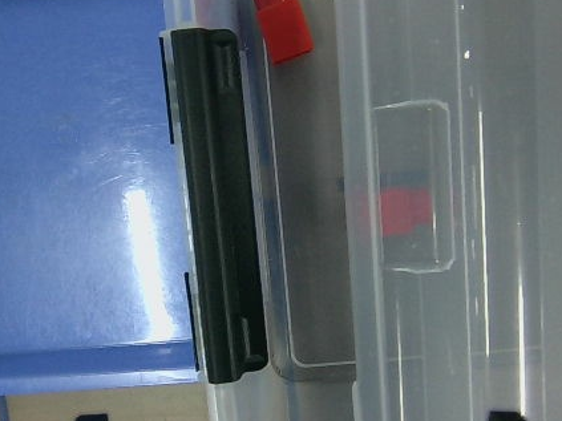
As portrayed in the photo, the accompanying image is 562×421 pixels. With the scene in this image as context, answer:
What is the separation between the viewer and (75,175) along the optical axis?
1.553 feet

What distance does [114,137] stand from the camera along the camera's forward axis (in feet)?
1.540

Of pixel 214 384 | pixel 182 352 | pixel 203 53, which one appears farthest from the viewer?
pixel 182 352

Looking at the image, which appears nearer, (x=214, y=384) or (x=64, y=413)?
(x=214, y=384)

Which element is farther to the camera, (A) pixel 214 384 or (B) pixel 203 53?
(A) pixel 214 384

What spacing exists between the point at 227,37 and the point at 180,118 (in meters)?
0.047

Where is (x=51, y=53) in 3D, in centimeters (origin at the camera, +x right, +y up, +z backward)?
(-17.5, 12.0, -46.0)

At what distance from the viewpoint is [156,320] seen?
49.1 cm

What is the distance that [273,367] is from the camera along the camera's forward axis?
1.629 ft

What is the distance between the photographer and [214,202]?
0.995 feet

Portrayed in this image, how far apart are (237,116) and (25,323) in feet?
0.967

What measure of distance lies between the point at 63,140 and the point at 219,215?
0.731 ft

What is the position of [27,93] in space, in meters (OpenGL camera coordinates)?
(-0.195, 0.090, -0.464)

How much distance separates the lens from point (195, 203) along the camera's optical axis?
11.94 inches

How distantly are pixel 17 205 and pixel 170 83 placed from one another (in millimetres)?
238

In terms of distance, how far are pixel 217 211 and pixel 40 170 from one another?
0.761ft

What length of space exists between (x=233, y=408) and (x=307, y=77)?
9.92 inches

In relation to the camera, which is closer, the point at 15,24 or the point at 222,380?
the point at 222,380

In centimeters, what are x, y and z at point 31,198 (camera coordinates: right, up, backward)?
(-19.6, 0.9, -47.6)

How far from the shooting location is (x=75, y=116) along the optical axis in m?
0.467

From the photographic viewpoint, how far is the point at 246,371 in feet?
1.041

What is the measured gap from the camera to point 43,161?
47.1 centimetres

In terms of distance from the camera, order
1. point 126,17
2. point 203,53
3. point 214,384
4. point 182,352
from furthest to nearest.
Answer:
point 182,352
point 126,17
point 214,384
point 203,53
